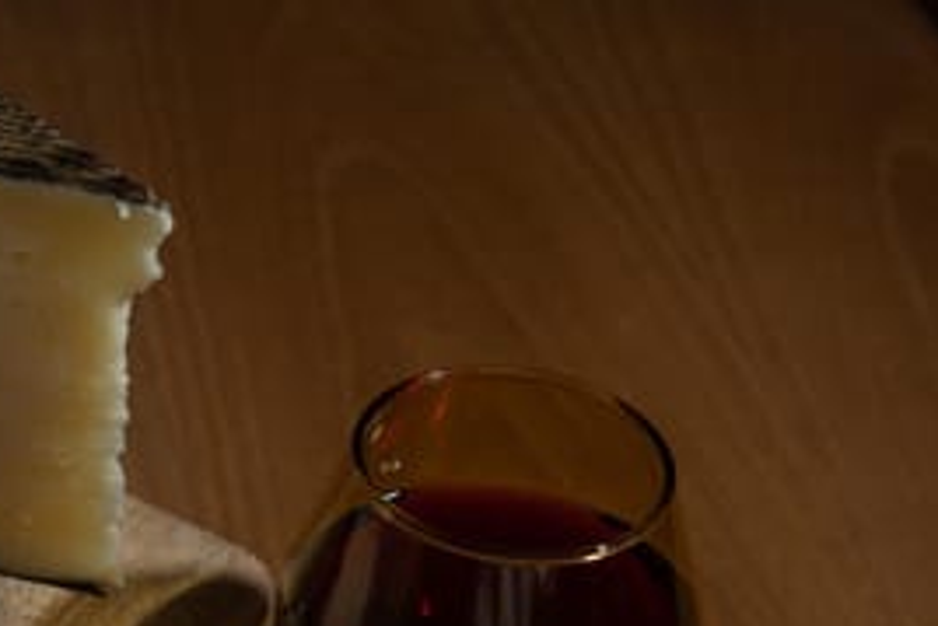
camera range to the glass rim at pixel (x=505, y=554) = 59.0 centimeters.
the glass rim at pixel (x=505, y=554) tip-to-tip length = 5.8 centimeters.
